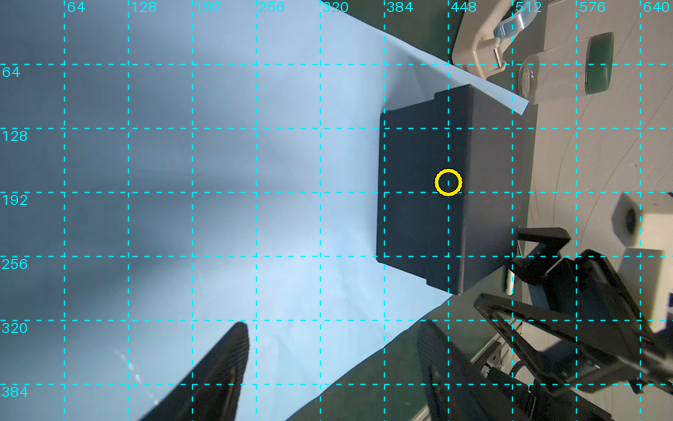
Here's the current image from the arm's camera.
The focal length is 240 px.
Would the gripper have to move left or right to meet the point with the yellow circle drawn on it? right
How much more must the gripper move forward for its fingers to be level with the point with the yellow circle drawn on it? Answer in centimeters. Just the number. 8.6
